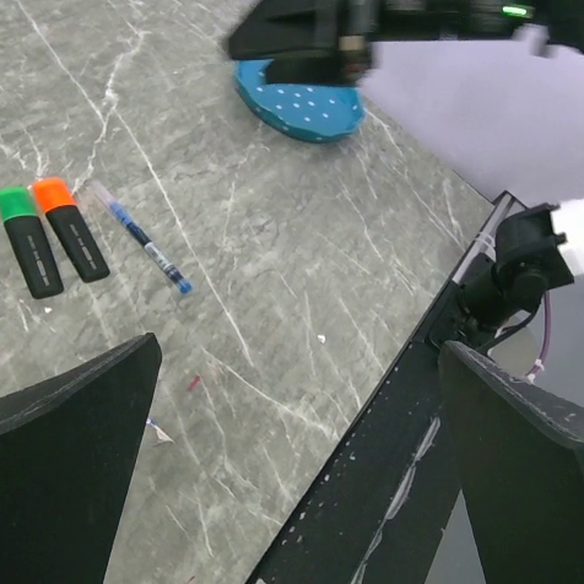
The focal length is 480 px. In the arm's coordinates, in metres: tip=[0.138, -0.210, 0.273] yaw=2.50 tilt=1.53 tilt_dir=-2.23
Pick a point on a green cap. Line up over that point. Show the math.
Green cap: pixel (14, 200)
Going straight down, the gripper lands at: (159, 515)
Error right in the picture ≈ -0.174 m
Error up in the picture ≈ 0.225 m
Picture right, in the arm's axes = (cos(yaw), sin(yaw)) = (cos(2.50), sin(2.50)) = (-0.801, 0.598)
Picture up, in the arm's axes = (-sin(yaw), cos(yaw)) = (-0.598, -0.801)
Move = error right · picture right + error up · picture up = -0.174 · (-0.801, 0.598) + 0.225 · (-0.598, -0.801) = (0.005, -0.284) m
New position = tip + move = (0.138, -0.210) + (0.005, -0.284) = (0.143, -0.494) m
Length of the move = √(0.005² + (-0.284)²) = 0.284 m
Lined up already (within 0.02 m)? 0.284 ≥ 0.02, so no
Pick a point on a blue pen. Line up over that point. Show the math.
Blue pen: pixel (95, 185)
Going straight down, the gripper lands at: (159, 515)
Error right in the picture ≈ -0.123 m
Error up in the picture ≈ 0.282 m
Picture right, in the arm's axes = (cos(yaw), sin(yaw)) = (cos(2.50), sin(2.50)) = (-0.801, 0.598)
Picture up, in the arm's axes = (-sin(yaw), cos(yaw)) = (-0.598, -0.801)
Move = error right · picture right + error up · picture up = -0.123 · (-0.801, 0.598) + 0.282 · (-0.598, -0.801) = (-0.070, -0.299) m
New position = tip + move = (0.138, -0.210) + (-0.070, -0.299) = (0.068, -0.509) m
Length of the move = √((-0.070)² + (-0.299)²) = 0.307 m
Lined up already (within 0.02 m)? 0.307 ≥ 0.02, so no
